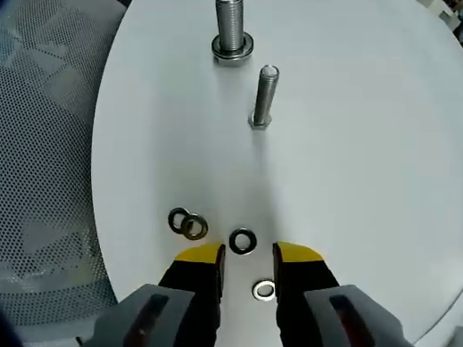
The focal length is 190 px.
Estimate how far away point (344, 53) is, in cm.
15.9
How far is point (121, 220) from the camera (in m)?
0.128
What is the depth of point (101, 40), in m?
0.174
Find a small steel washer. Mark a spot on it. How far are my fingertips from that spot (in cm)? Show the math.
Where the fingertips would meet: at (256, 239), depth ~ 12.8 cm
Small steel washer: at (242, 231), depth ~ 12.5 cm
Forward = object depth - fingertip depth = 12.5 - 12.8 = -0.3 cm
Right of the fingertips ~ -1.0 cm
Down from the fingertips ~ -0.7 cm
Total distance = sqrt(forward**2 + right**2 + down**2) = sqrt((-0.3)**2 + (-1.0)**2 + (-0.7)**2) = 1.3 cm
